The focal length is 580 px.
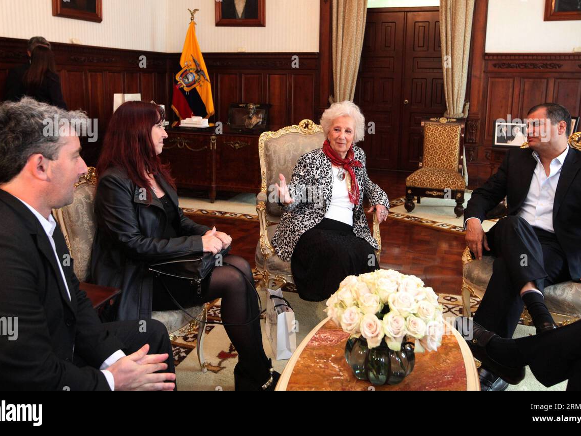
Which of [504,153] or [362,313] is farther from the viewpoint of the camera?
[504,153]

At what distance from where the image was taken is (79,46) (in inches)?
276

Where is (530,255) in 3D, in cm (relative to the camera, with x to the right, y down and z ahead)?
(117, 18, 281)

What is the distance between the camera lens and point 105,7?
7.44 m

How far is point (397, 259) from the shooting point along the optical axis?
480 centimetres

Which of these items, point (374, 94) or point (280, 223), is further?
point (374, 94)

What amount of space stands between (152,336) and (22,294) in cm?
72

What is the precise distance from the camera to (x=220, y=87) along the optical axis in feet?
29.0

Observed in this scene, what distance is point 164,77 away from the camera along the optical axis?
346 inches

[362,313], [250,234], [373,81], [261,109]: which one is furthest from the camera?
[373,81]

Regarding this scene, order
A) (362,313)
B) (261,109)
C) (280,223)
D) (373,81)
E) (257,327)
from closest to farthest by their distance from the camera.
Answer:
(362,313)
(257,327)
(280,223)
(261,109)
(373,81)

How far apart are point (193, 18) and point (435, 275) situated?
5866mm

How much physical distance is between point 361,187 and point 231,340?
1453 millimetres

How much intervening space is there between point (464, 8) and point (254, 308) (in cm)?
615

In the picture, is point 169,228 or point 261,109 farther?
point 261,109

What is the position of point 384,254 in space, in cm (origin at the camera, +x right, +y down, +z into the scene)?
(81, 31, 496)

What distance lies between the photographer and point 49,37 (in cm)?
656

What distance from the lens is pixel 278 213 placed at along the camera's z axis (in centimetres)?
393

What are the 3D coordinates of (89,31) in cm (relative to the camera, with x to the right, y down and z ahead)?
(-248, -231, 718)

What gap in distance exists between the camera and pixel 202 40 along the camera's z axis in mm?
8684

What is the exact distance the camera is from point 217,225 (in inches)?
231

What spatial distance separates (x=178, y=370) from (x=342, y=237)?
3.82 feet
